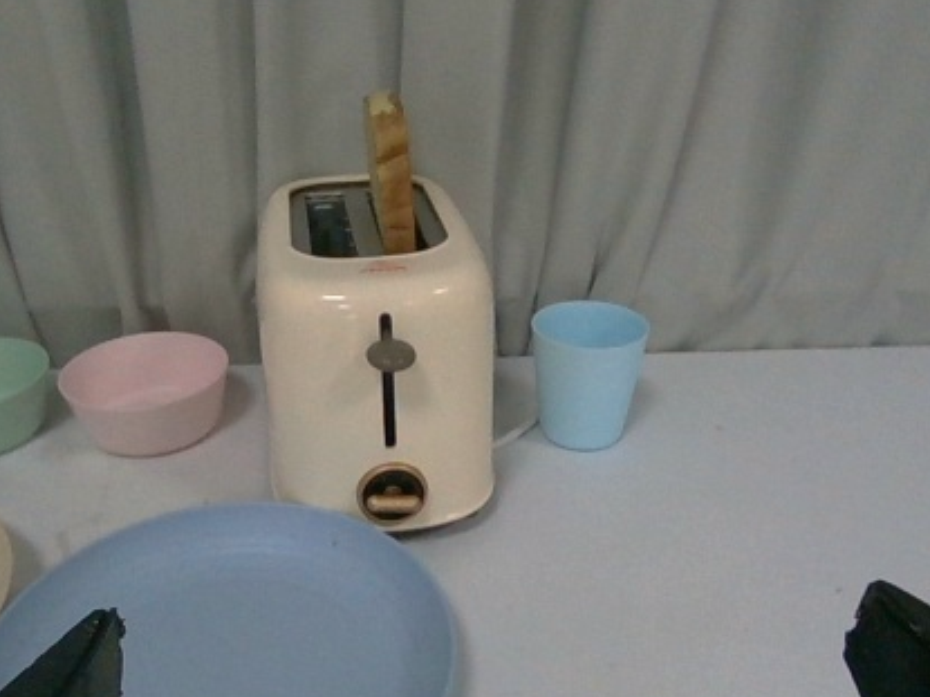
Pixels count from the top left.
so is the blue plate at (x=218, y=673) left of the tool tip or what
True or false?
True.
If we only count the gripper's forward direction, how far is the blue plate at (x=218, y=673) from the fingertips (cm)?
About 24.0 cm.
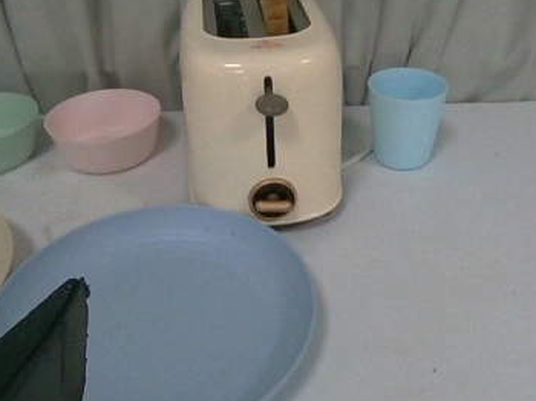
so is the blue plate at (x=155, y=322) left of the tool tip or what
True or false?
True.
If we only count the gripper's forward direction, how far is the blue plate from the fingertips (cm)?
About 24.0 cm.
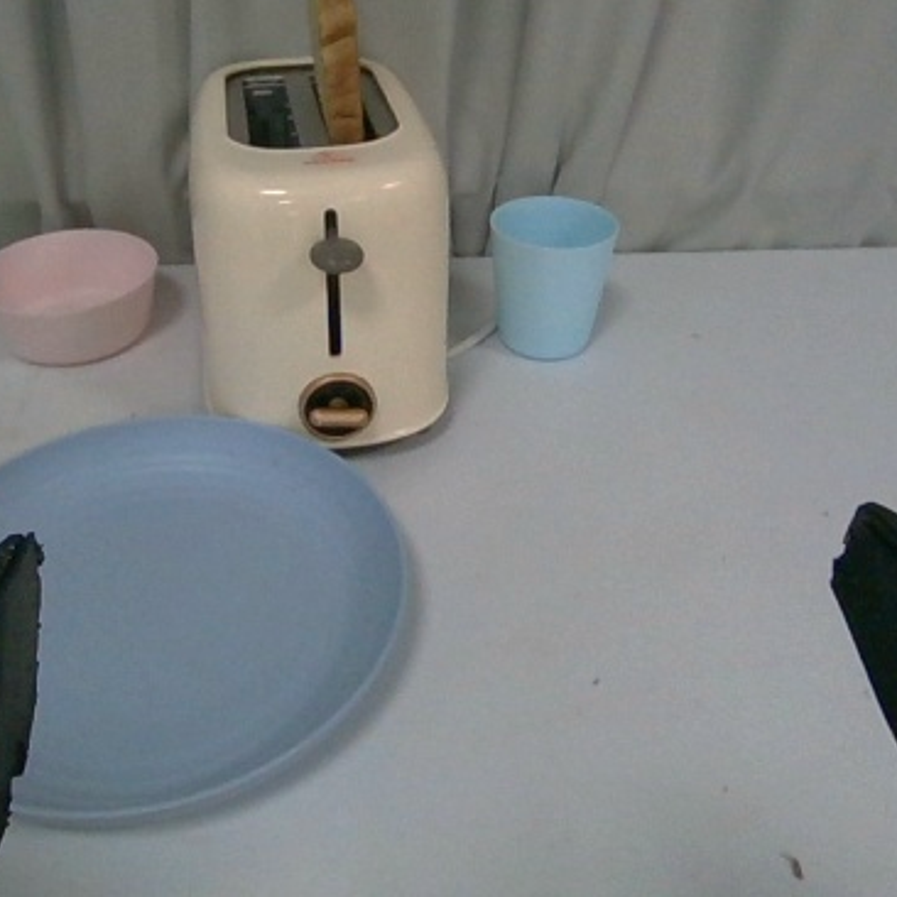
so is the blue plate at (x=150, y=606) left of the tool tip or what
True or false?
True.
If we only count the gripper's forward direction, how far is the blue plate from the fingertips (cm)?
About 23.8 cm.
